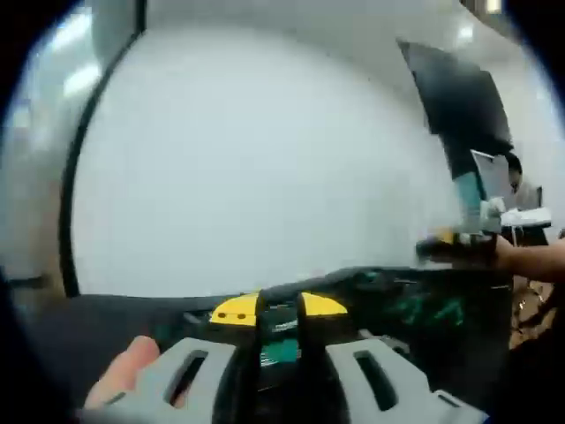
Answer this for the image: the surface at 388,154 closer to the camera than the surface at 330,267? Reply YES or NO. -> NO
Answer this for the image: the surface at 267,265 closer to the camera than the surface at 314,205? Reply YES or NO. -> YES
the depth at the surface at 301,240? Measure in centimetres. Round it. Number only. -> 75
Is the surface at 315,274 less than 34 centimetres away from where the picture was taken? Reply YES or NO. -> NO
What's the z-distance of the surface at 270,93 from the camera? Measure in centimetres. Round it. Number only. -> 79
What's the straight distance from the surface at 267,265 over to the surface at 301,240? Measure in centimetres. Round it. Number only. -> 17
